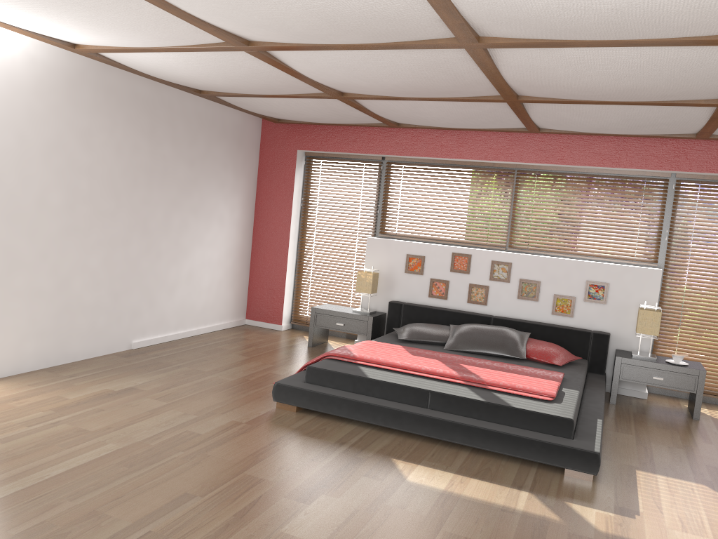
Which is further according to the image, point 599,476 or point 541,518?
point 599,476

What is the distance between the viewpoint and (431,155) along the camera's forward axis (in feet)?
21.4

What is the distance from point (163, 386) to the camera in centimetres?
469

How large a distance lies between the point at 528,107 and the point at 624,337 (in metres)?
2.43

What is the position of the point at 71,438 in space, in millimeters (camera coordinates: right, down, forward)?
(-1634, 962, 3531)

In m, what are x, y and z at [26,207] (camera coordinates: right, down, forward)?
(-2.42, -0.45, 4.53)

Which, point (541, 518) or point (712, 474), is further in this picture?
point (712, 474)

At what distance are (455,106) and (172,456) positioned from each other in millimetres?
3310

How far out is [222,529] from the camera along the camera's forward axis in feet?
8.89

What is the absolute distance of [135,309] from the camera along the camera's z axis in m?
5.71

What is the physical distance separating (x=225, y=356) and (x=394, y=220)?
94.5 inches

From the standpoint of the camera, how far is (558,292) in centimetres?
600

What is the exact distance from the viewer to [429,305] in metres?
6.49

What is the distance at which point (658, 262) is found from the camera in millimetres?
5935

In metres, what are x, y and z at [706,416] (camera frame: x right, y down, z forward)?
(2.98, 1.26, 5.34)

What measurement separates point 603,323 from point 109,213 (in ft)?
15.0

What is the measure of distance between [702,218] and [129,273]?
5293mm

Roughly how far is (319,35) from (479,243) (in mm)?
3697

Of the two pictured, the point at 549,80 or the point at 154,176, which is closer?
the point at 549,80

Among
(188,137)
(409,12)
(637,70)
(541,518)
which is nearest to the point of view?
(409,12)

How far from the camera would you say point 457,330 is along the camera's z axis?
5673 millimetres

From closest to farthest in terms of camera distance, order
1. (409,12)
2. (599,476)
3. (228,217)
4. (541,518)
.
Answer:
(409,12) < (541,518) < (599,476) < (228,217)

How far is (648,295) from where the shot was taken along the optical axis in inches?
224
